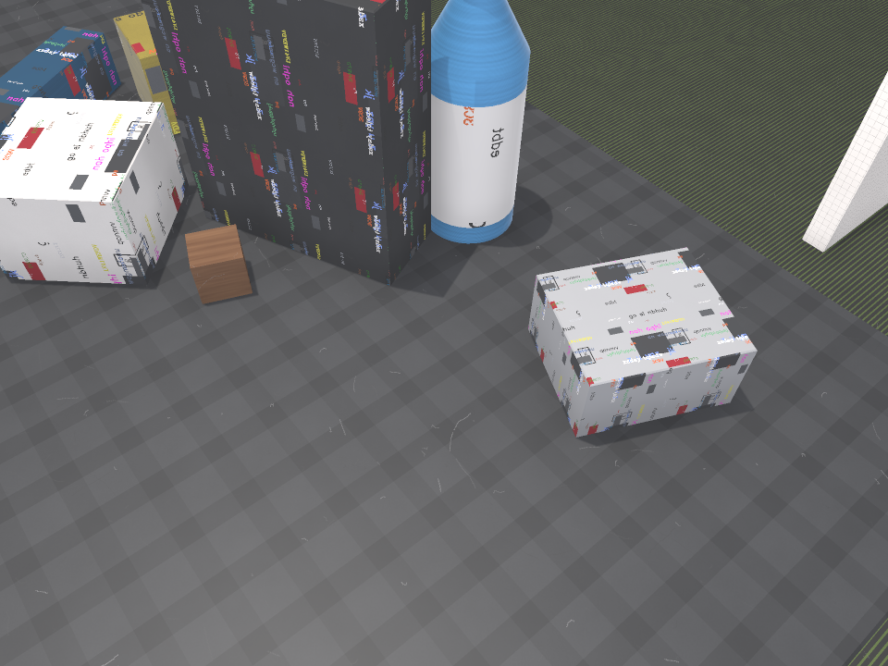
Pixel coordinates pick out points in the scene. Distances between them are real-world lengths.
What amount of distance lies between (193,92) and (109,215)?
0.091m

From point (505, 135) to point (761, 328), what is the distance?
20.8 centimetres

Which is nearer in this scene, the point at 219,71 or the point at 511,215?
the point at 219,71

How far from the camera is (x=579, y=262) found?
0.529 metres

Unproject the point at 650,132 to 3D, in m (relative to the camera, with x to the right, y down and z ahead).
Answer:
(0.524, -0.508, 1.911)

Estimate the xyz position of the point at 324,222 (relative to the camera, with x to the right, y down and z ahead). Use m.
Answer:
(-0.079, -0.073, 0.495)

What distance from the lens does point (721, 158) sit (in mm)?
1846

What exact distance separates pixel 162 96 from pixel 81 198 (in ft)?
0.563

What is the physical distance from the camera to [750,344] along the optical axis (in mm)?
416

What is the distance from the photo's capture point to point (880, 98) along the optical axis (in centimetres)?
137.9

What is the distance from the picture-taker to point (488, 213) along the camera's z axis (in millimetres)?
521

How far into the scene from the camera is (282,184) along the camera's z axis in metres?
0.487

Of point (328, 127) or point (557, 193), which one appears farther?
point (557, 193)

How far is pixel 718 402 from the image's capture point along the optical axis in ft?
1.470

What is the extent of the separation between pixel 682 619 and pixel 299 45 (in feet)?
1.155

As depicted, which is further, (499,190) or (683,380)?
(499,190)

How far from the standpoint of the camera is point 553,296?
0.437 m
